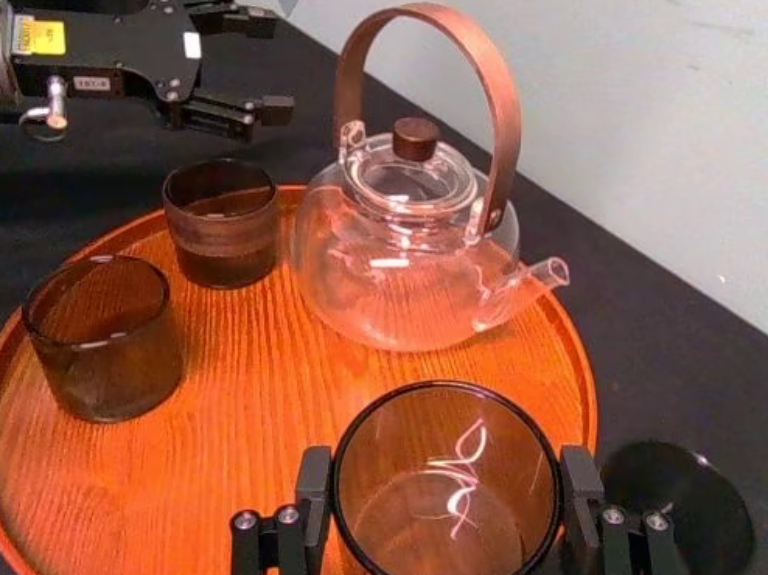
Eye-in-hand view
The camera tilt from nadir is 50 degrees.
